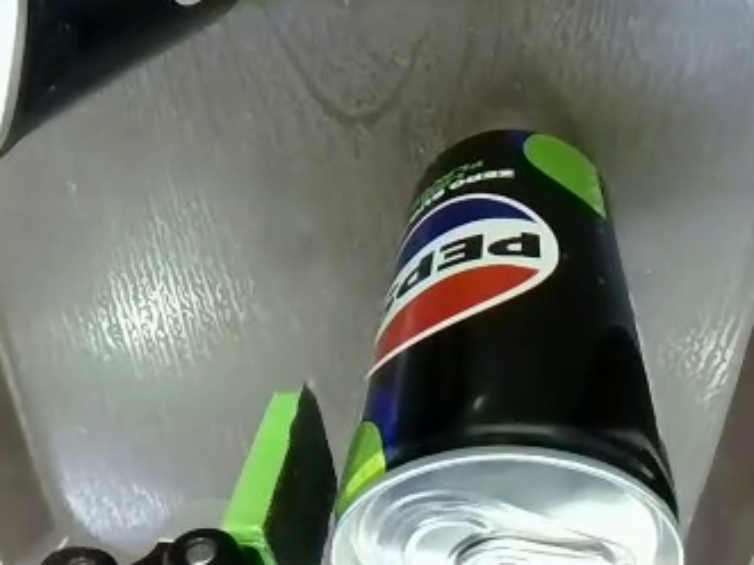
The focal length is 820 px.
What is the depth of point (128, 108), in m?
0.213
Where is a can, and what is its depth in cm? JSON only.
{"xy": [506, 504], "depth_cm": 10.7}
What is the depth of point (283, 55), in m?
0.205
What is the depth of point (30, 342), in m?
0.252
